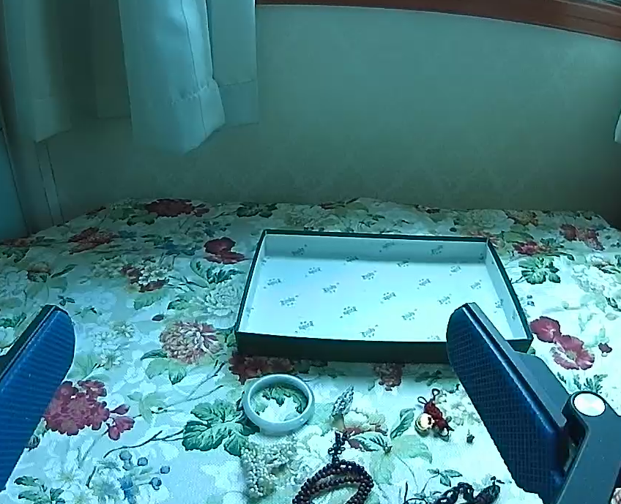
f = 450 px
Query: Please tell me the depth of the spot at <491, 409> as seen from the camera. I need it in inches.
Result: 3.8 inches.
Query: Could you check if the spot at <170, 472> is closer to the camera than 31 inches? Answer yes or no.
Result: Yes.
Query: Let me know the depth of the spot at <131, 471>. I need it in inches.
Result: 13.9 inches.
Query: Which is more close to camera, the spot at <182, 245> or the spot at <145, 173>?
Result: The spot at <182, 245>.
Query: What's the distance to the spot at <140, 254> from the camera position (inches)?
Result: 25.1 inches.
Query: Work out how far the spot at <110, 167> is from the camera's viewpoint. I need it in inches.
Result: 32.8 inches.
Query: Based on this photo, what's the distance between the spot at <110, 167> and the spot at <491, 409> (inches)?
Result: 34.8 inches.
